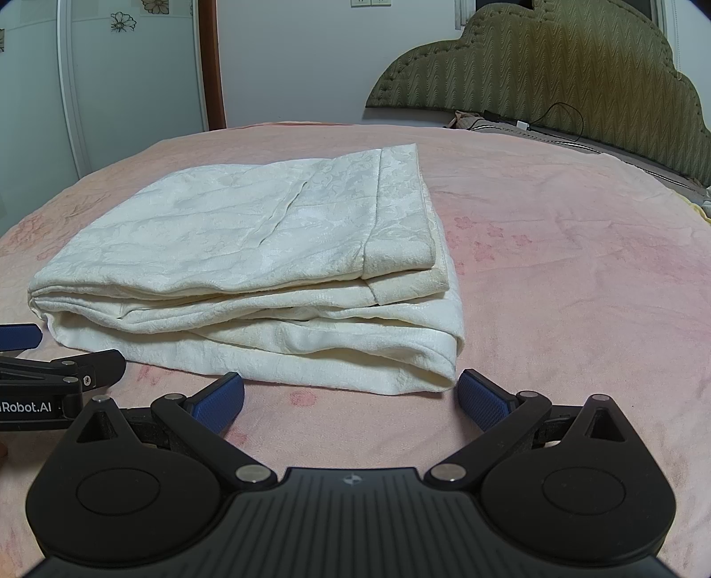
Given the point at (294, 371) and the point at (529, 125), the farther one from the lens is the point at (529, 125).
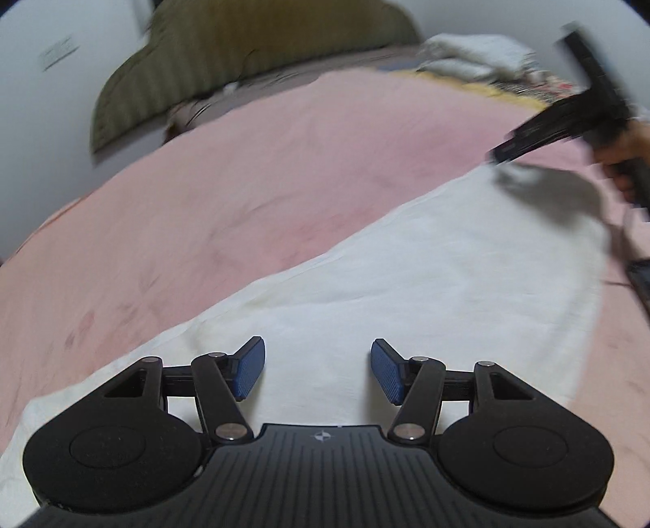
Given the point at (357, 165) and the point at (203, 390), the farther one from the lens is the point at (357, 165).
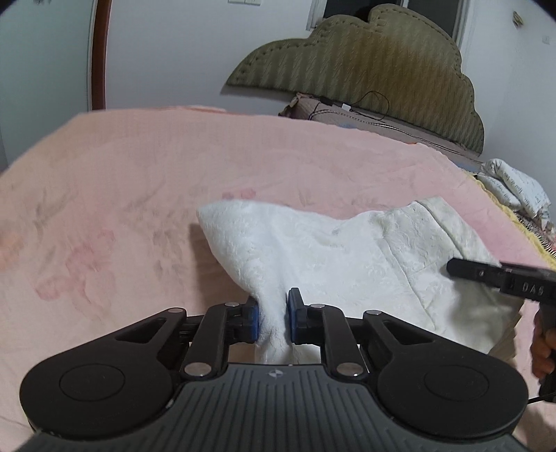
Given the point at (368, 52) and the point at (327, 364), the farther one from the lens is the point at (368, 52).
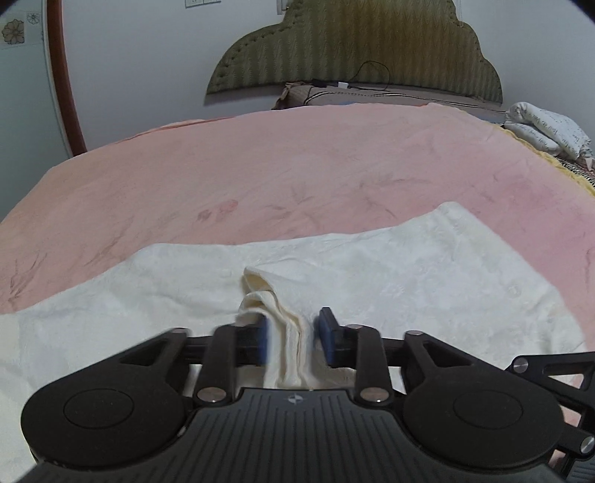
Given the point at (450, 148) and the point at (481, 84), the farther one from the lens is the point at (481, 84).
